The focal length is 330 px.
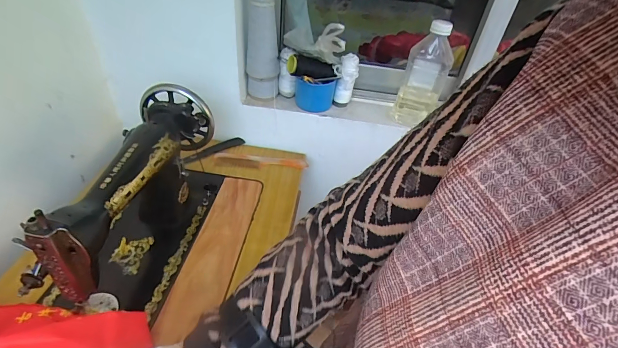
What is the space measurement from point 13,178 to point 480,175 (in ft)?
2.66

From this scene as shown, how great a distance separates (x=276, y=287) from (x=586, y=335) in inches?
9.09

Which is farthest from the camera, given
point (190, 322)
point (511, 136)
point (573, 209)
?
point (190, 322)

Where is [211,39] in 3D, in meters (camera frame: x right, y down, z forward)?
(-0.191, -0.263, 0.651)

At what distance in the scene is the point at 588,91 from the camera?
6.04 inches

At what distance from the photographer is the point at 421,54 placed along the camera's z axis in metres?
0.69

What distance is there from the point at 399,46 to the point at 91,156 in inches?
49.73

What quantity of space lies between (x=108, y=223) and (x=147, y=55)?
0.40 metres

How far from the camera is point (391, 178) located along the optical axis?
258 mm

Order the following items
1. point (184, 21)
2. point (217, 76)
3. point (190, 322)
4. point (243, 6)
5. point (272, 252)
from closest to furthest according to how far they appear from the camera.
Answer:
point (272, 252) → point (190, 322) → point (184, 21) → point (243, 6) → point (217, 76)

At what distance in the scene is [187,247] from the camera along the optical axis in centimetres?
61.0

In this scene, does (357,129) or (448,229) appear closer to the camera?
(448,229)

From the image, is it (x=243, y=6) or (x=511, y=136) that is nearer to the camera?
(x=511, y=136)

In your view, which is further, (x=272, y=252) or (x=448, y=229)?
(x=272, y=252)

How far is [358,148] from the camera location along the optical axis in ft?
2.72

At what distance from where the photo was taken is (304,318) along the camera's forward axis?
308 millimetres

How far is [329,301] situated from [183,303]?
308 millimetres

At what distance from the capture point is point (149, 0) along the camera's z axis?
55.8 cm

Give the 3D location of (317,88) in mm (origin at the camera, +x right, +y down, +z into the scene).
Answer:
(20, -196, 758)

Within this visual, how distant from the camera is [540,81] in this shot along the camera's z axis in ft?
0.54

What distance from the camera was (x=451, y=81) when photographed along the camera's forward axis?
0.81m

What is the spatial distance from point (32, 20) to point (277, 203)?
1.937ft

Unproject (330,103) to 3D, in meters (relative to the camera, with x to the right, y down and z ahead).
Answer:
(0.053, -0.176, 0.831)
